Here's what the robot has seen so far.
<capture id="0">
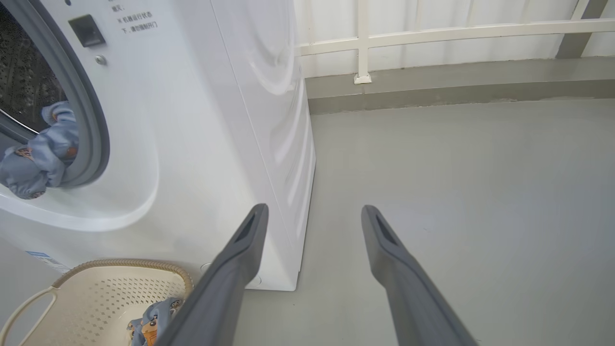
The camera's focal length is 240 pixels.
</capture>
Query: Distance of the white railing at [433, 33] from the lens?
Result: About 74.5 cm from the camera.
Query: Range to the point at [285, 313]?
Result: The camera is 38.1 cm from the point at [285, 313].
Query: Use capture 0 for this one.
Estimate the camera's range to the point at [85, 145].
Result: Estimated at 23.9 cm.
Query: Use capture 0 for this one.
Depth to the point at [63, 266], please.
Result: Roughly 44.2 cm from the viewpoint.
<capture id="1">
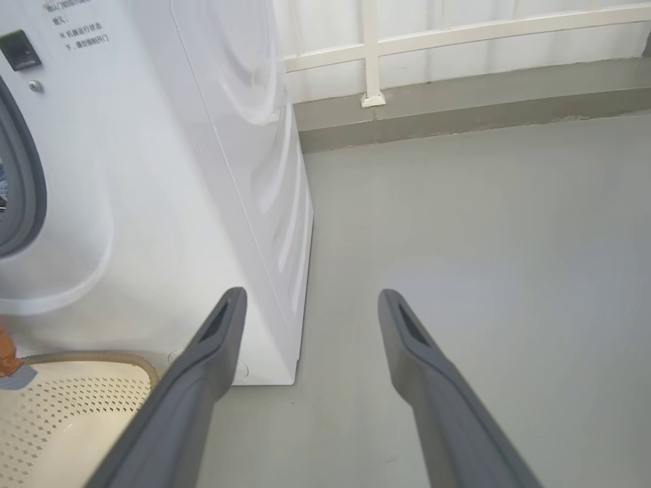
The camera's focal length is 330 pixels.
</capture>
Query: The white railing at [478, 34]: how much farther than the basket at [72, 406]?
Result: Depth difference is 34.9 cm.
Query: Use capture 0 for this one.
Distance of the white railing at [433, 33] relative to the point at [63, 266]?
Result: Around 113.1 cm.
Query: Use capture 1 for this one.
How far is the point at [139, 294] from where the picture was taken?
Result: Depth: 29.4 cm.
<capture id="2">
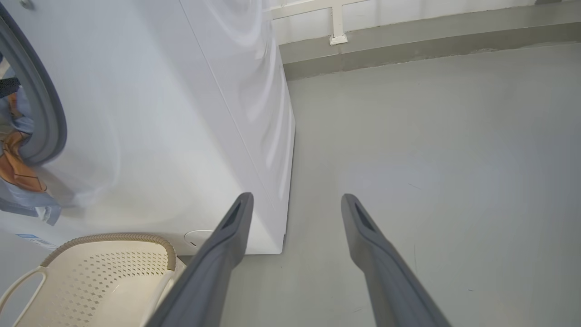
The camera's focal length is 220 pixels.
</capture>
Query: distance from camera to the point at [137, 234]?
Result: 33.0 cm, roughly.
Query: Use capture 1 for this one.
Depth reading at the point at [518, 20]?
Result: That's 77.0 cm.
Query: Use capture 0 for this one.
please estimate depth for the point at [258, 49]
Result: Estimated at 24.7 cm.
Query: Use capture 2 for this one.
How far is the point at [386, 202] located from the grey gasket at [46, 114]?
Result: Around 47.2 cm, point to point.
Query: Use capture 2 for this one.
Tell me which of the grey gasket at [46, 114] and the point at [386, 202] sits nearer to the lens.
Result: The grey gasket at [46, 114], it seems.
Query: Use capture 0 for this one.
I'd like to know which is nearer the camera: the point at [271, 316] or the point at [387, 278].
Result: The point at [387, 278] is closer to the camera.
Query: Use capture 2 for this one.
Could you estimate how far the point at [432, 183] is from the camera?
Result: Somewhere near 40.9 cm.
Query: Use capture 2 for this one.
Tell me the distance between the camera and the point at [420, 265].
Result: It's 32.4 cm away.
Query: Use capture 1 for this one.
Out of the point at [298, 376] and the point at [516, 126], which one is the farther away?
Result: The more distant is the point at [516, 126].
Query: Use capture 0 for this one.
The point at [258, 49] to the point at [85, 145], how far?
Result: Around 20.8 cm.
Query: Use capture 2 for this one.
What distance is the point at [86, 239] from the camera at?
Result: It's 35.2 cm away.
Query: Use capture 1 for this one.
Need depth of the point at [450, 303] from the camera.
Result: I'd say 48.5 cm.
